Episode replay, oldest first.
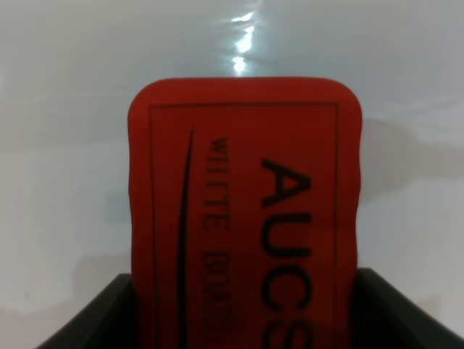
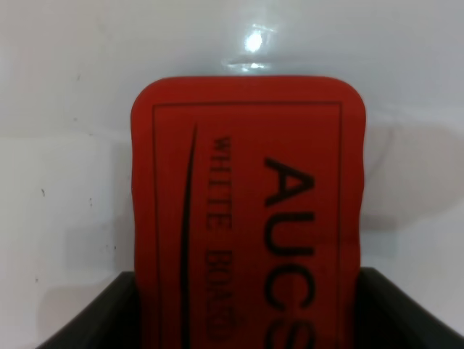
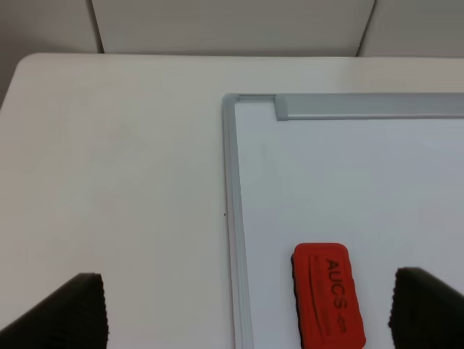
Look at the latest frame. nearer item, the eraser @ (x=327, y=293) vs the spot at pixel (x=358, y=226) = eraser @ (x=327, y=293)
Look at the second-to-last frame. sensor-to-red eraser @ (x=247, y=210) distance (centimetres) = 10.2
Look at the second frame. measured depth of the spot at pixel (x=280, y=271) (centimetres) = 10.3
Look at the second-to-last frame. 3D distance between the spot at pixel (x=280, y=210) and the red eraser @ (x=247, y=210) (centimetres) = 0.8
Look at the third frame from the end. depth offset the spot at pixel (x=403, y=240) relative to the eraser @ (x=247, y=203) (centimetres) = 6.1
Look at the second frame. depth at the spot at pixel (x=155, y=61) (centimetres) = 12.1
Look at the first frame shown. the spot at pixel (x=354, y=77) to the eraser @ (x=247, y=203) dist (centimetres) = 7.2
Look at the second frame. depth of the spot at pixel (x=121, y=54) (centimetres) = 12.0
